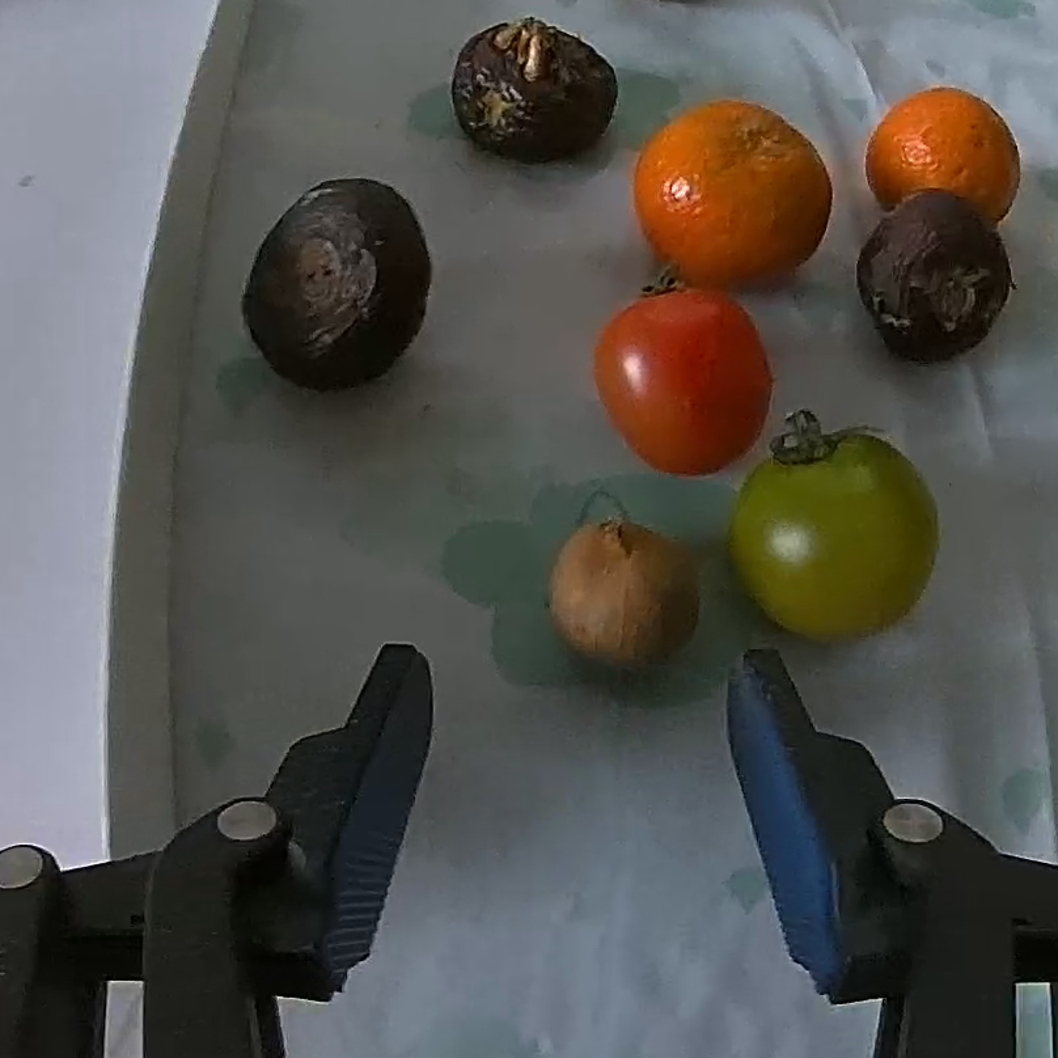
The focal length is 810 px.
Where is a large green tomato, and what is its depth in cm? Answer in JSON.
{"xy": [837, 519], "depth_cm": 12.2}
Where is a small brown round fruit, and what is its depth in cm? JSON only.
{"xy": [532, 93], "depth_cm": 17.1}
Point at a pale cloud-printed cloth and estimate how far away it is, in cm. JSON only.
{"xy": [575, 1057], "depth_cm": 11.1}
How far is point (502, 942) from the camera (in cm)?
11.9
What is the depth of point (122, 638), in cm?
11.1
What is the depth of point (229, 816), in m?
0.075
